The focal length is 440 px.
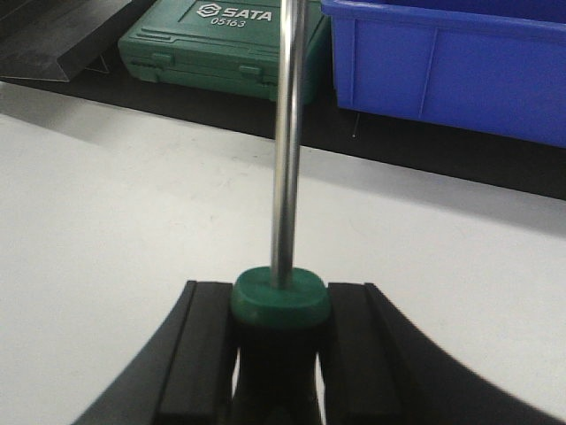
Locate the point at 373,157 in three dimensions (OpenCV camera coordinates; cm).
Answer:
(13.4, -6.2, 66.1)

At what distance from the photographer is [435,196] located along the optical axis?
2.000ft

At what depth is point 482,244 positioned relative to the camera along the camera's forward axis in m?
0.554

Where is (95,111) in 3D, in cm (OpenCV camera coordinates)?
(-34.2, -15.9, 80.0)

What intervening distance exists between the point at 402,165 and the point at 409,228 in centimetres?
11.4

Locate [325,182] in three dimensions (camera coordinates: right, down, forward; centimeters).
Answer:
(6.1, -2.3, 64.2)

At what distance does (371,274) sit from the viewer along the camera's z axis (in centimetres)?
54.0

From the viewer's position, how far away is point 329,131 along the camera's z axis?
680 mm

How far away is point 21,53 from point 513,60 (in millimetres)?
825

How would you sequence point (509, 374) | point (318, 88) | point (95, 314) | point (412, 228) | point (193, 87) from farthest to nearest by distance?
1. point (193, 87)
2. point (318, 88)
3. point (412, 228)
4. point (95, 314)
5. point (509, 374)

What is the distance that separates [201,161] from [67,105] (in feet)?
1.047

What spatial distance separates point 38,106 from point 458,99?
28.73 inches

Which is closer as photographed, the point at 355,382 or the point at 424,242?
the point at 355,382

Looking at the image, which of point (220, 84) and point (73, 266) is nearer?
point (73, 266)

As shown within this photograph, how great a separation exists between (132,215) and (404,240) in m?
0.380

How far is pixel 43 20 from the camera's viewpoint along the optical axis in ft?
3.030

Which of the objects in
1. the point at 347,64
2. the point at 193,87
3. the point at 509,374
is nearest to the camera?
the point at 509,374

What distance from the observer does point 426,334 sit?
19.16 inches

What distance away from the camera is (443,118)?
0.625 metres

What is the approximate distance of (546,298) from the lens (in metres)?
0.502

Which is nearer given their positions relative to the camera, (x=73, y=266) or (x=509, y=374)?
(x=509, y=374)

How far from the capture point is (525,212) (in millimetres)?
580

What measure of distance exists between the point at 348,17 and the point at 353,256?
0.990ft
